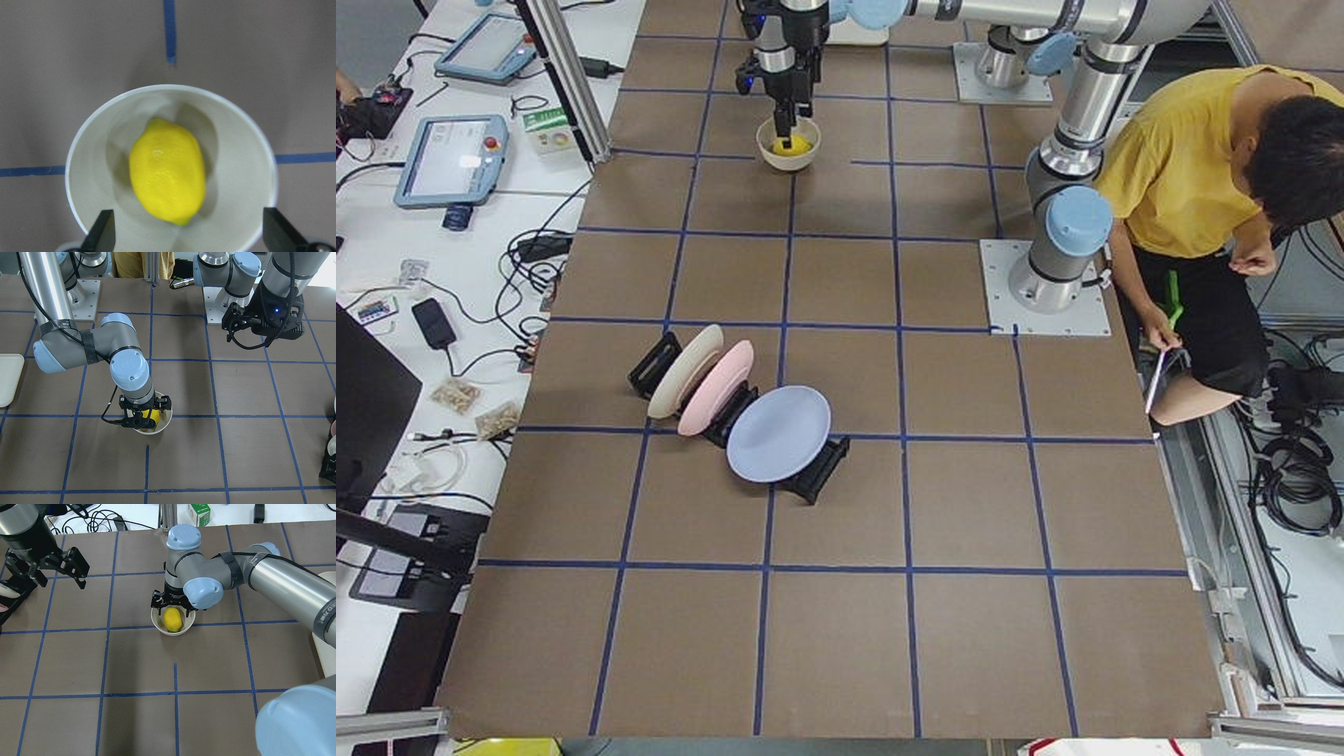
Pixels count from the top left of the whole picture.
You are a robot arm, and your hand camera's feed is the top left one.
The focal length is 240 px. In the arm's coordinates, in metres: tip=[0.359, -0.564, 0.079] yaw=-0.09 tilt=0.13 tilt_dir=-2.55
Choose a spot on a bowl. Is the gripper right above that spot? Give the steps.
Bowl: at (238, 158)
Spot straight below the gripper: (188, 195)
Error right in the image ≈ 0.043 m
Error up in the image ≈ 0.019 m
Image right, in the arm's axes = (cos(yaw), sin(yaw)) = (cos(-0.09), sin(-0.09)) = (0.996, -0.090)
Image up, in the arm's axes = (-sin(yaw), cos(yaw)) = (0.090, 0.996)
Move = error right × image right + error up × image up = 0.043 × (0.996, -0.090) + 0.019 × (0.090, 0.996) = (0.045, 0.015) m
Goal = tip + move = (0.359, -0.564) + (0.045, 0.015) = (0.404, -0.549) m
Distance to move = √(0.045² + 0.015²) = 0.047 m
Lined up (within 0.02 m)? 0.047 ≥ 0.02, so no
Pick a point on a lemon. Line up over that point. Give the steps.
Lemon: at (168, 170)
Spot straight below the gripper: (188, 195)
Error right in the image ≈ -0.014 m
Error up in the image ≈ 0.021 m
Image right, in the arm's axes = (cos(yaw), sin(yaw)) = (cos(-0.09), sin(-0.09)) = (0.996, -0.090)
Image up, in the arm's axes = (-sin(yaw), cos(yaw)) = (0.090, 0.996)
Move = error right × image right + error up × image up = -0.014 × (0.996, -0.090) + 0.021 × (0.090, 0.996) = (-0.012, 0.022) m
Goal = tip + move = (0.359, -0.564) + (-0.012, 0.022) = (0.347, -0.542) m
Distance to move = √((-0.012)² + 0.022²) = 0.025 m
Lined up before moving (within 0.02 m)? 0.025 ≥ 0.02, so no
